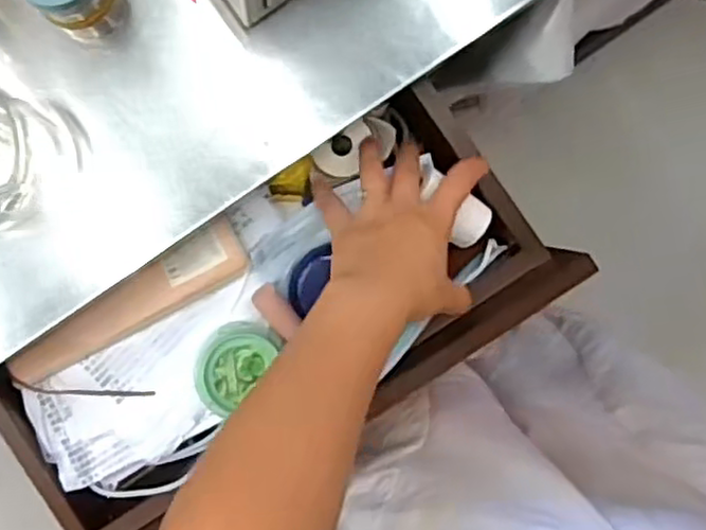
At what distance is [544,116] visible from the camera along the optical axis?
1733 millimetres

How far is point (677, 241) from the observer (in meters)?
1.670

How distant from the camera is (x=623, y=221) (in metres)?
1.732

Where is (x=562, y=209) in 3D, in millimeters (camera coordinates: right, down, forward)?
(481, -138, 1799)

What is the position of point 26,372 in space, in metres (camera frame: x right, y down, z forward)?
(-0.250, 0.084, 0.519)

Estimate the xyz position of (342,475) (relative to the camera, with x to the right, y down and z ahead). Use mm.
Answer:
(-8, 100, 355)

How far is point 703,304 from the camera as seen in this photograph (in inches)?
65.64

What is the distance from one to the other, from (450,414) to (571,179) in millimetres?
1298

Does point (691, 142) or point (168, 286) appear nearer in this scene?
point (168, 286)

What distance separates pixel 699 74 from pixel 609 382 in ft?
3.387

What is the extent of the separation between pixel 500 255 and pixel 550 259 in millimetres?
37

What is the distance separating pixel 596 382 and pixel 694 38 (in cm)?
103.3

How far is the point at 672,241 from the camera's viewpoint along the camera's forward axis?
66.01 inches

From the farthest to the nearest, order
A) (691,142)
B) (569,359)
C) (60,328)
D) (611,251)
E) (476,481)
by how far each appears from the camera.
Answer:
(611,251), (691,142), (569,359), (60,328), (476,481)

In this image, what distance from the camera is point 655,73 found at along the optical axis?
5.113ft

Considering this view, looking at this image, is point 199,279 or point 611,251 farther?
point 611,251

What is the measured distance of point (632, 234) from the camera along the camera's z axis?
5.673ft

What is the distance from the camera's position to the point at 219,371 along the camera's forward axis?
0.533m

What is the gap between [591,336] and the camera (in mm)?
804

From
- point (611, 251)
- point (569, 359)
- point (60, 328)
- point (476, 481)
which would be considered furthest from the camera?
point (611, 251)

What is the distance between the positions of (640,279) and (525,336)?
1009mm

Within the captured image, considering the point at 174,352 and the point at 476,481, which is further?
the point at 174,352

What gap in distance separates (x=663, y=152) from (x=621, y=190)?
12.4cm
